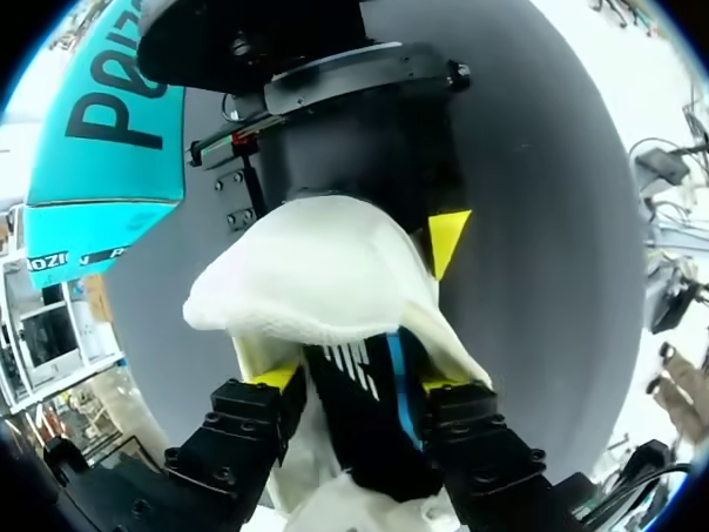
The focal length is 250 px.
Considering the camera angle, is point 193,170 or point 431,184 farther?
point 193,170

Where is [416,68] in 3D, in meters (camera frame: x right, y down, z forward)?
(0.024, -0.077, 0.072)

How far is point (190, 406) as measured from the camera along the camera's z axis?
229mm

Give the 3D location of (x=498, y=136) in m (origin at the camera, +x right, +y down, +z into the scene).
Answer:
(0.092, -0.083, 0.124)

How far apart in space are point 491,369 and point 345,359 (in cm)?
10.8

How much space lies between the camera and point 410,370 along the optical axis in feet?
0.303

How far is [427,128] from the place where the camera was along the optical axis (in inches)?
3.62

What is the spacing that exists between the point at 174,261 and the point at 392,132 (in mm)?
221

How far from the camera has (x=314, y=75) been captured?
7.9cm

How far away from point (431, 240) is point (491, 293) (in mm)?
64

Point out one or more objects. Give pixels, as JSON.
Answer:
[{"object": "dark insole", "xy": [363, 421]}]

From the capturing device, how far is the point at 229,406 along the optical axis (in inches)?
2.73

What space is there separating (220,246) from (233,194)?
0.257 feet

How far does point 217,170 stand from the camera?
114 mm

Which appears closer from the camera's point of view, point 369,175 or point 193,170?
point 369,175

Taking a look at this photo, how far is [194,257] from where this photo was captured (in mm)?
187

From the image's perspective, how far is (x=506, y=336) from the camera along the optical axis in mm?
138
